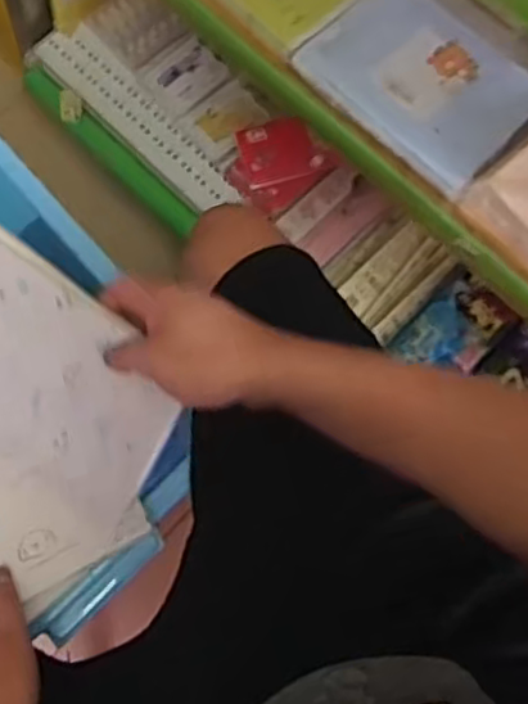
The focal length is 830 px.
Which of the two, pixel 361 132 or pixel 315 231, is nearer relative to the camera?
pixel 361 132

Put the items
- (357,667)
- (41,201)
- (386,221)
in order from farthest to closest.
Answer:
(386,221) → (41,201) → (357,667)

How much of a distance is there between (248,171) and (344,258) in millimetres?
153

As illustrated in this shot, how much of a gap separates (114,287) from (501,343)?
1.874 feet

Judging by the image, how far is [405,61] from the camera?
714 mm

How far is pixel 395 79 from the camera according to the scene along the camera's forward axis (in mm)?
710

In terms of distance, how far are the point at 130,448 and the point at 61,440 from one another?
60 mm

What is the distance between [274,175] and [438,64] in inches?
11.69

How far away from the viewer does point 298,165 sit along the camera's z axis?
974 mm

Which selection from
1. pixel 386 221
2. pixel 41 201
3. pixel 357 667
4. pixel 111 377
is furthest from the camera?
pixel 386 221

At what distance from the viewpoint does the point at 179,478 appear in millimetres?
638

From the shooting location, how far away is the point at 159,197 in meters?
1.05

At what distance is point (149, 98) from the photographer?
1023 millimetres

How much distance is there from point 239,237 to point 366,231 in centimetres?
37.8

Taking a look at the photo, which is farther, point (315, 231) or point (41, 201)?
point (315, 231)

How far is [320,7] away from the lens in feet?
2.41

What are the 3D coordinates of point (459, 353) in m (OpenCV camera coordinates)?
(0.209, -0.004, 0.972)

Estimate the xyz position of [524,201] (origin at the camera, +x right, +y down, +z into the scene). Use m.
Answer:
(0.199, -0.121, 0.677)

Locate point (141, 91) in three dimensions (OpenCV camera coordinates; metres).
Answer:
(-0.155, -0.335, 1.024)

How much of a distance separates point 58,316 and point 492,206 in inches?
14.21

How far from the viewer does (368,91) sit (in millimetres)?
703

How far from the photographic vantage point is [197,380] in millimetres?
488
